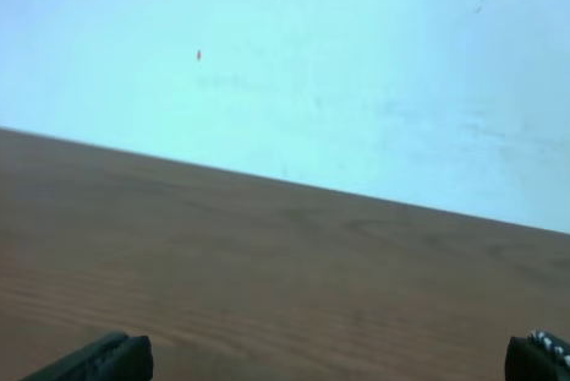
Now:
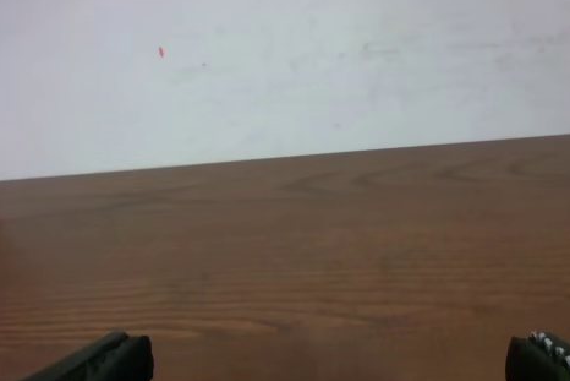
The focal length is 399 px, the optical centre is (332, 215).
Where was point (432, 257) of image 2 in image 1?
[402, 320]
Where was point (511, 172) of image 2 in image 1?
[490, 253]
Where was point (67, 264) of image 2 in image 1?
[57, 237]
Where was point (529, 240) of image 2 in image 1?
[491, 325]
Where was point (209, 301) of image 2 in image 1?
[189, 313]
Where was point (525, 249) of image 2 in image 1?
[486, 333]
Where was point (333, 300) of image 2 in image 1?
[305, 340]
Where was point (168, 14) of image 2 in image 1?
[215, 24]
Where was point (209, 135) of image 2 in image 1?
[221, 142]
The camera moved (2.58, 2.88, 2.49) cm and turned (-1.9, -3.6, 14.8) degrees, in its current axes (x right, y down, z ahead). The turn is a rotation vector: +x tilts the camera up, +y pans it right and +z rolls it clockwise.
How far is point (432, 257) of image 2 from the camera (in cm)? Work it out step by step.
Match in image 1: (402, 320)
Lens distortion: small
Corrected for the turn = (402, 320) rotated by (1.9, 3.6, -14.8) degrees = (450, 283)
Parallax in y = 283 - 257 = 26 px
Pixels from centre = 283 - 215 = 68 px
Depth = (focal length * move down - pixels from centre * move ahead) / parallax = (399 * 2.88 - 68 * 2.49) / 26 = (1149.12 - 169.32) / 26 = 979.8 / 26 = 37.7 cm
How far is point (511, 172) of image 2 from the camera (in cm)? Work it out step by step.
Match in image 1: (490, 253)
Lens distortion: small
Corrected for the turn = (490, 253) rotated by (1.9, 3.6, -14.8) degrees = (522, 195)
Parallax in y = 195 - 172 = 23 px
Pixels from centre = 195 - 215 = -20 px
Depth = (focal length * move down - pixels from centre * move ahead) / parallax = (399 * 2.88 - (-20) * 2.49) / 23 = (1149.12 - (-49.8)) / 23 = 1198.92 / 23 = 52.1 cm
